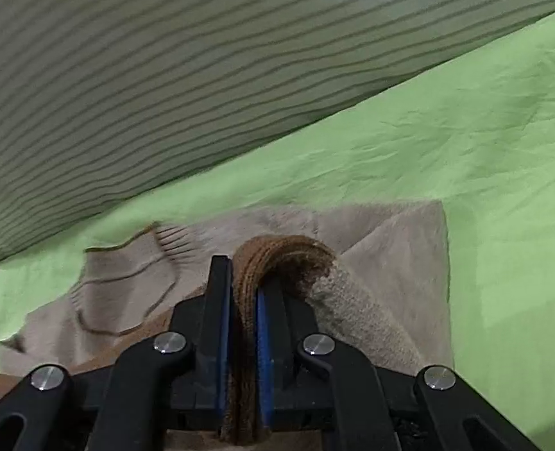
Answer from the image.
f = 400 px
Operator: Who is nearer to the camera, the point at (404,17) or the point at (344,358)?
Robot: The point at (344,358).
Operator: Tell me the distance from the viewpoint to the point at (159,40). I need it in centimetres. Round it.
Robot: 19 cm.
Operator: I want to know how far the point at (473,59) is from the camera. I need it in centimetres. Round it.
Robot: 19 cm.
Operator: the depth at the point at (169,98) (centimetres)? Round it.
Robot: 23 cm.
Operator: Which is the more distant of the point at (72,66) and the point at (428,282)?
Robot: The point at (72,66).
